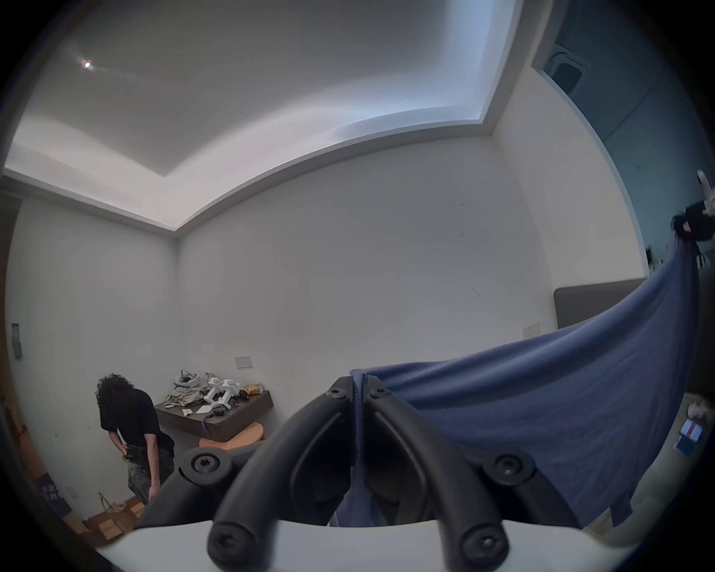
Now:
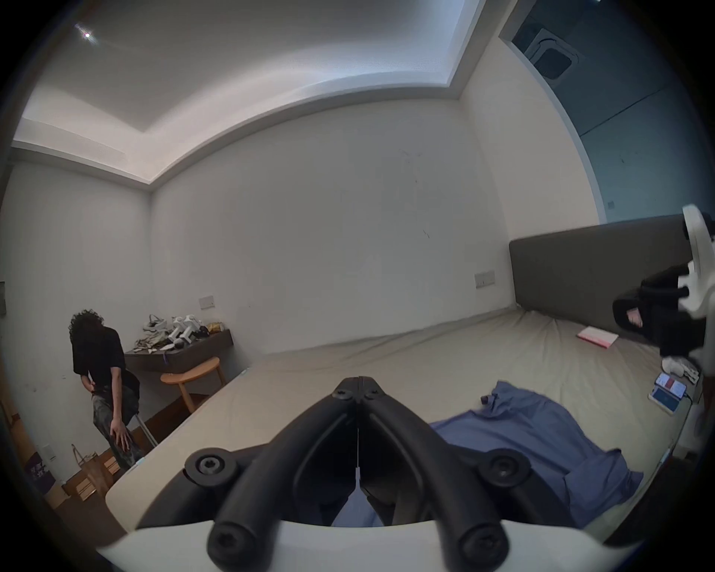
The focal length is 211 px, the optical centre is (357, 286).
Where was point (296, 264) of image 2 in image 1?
[341, 329]
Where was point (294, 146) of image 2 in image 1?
[330, 199]
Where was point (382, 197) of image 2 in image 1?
[430, 256]
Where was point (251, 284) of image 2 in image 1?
[292, 348]
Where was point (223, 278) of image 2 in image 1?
[261, 339]
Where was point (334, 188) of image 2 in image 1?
[378, 247]
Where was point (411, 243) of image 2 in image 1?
[461, 304]
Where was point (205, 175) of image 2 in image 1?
[235, 226]
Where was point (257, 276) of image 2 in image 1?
[299, 340]
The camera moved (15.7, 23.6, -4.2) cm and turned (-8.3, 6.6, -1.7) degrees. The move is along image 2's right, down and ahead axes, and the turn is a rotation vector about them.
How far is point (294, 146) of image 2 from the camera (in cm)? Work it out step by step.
Match in image 1: (330, 199)
Lens distortion: too large to triangulate
Depth ≈ 137.6 cm
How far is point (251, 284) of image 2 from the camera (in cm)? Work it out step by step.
Match in image 1: (292, 348)
Lens distortion: too large to triangulate
Depth ≈ 146.7 cm
